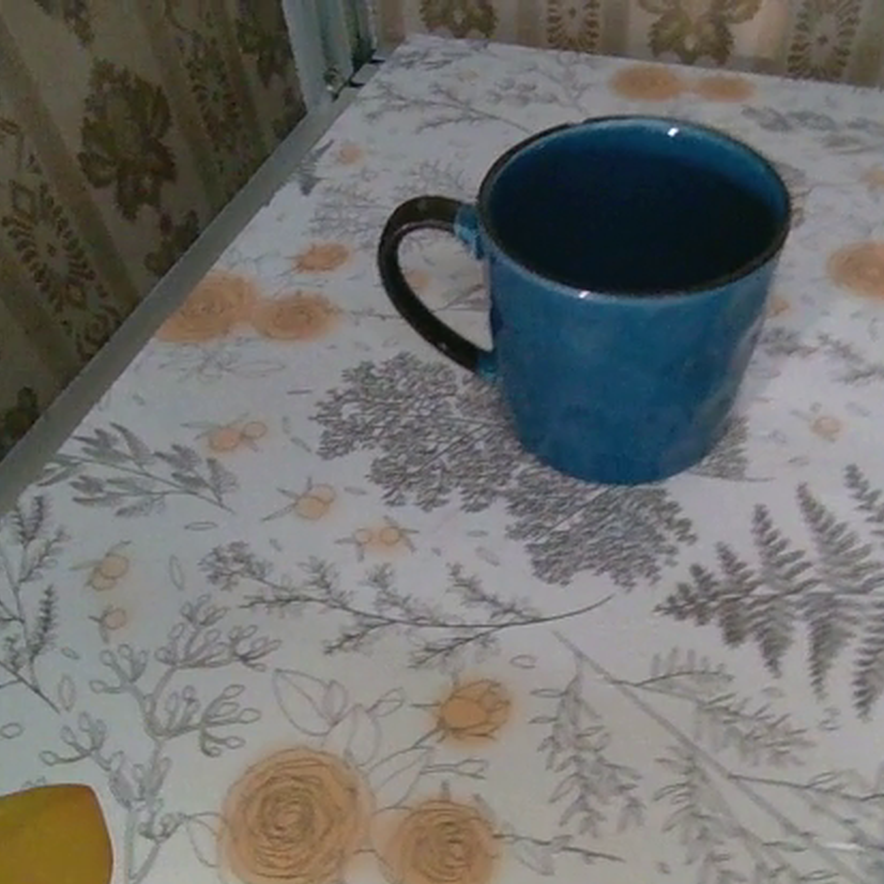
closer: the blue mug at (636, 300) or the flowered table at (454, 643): the blue mug
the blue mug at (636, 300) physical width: 12 centimetres
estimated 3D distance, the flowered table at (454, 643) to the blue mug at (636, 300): 11 centimetres
